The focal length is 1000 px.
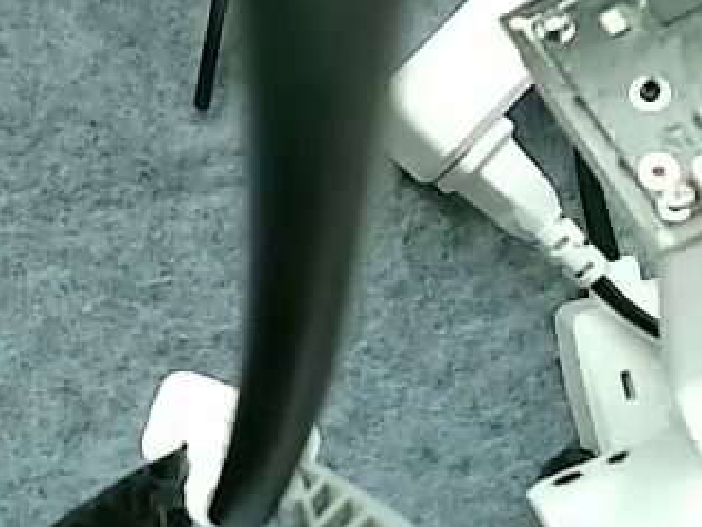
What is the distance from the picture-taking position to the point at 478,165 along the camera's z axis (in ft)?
0.661

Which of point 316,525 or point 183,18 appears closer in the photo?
point 316,525

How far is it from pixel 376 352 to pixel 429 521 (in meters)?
0.042

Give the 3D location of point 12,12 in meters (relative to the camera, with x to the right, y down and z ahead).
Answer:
(-0.074, -0.055, 0.219)

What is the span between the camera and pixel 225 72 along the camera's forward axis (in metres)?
0.225

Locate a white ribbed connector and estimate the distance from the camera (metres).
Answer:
(494, 134), 0.199 metres

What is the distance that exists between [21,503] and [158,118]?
0.307ft

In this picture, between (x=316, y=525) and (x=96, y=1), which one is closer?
(x=316, y=525)

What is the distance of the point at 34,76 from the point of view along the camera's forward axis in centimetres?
22.0

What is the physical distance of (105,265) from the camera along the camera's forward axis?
0.733 feet

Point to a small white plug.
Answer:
[189,430]

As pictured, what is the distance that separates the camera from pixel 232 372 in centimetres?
22.8

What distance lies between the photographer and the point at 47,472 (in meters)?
0.224

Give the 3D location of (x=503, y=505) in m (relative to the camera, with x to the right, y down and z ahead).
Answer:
(0.036, 0.057, 0.237)

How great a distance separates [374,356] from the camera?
231 millimetres

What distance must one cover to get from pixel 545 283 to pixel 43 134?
0.388 ft

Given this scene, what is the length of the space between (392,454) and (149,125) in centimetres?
9.3

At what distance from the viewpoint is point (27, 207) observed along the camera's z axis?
0.221 m
